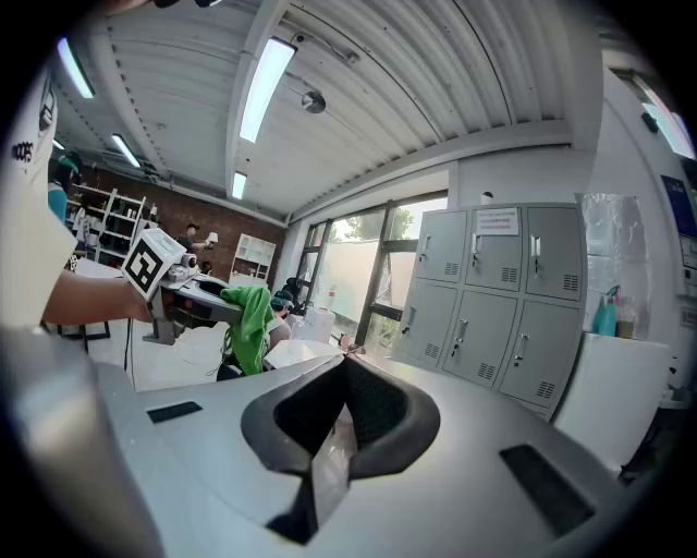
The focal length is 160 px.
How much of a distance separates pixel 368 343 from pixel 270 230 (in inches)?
159.09

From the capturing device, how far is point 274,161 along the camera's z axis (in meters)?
2.200

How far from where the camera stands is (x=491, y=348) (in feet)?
1.914

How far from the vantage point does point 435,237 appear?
93.3 cm

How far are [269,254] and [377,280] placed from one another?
350.6 cm

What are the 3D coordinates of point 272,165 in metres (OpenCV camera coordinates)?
(-1.270, -1.856, 2.299)

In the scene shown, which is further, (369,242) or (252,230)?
(252,230)

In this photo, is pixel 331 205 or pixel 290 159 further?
pixel 331 205

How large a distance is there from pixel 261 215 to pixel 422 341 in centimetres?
472.4

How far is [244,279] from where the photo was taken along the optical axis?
4.091 metres

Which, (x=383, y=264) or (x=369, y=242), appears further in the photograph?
(x=369, y=242)

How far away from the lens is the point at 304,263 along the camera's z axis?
410.5 centimetres

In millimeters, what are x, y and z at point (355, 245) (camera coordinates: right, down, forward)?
(113, -520, 2770)

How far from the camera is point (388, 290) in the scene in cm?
213.7

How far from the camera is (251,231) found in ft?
13.338

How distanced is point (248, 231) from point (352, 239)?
3.087m

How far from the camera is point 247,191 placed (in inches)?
132.25

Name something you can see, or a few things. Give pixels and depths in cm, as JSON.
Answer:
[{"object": "cloth", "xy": [252, 316], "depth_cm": 20.9}]
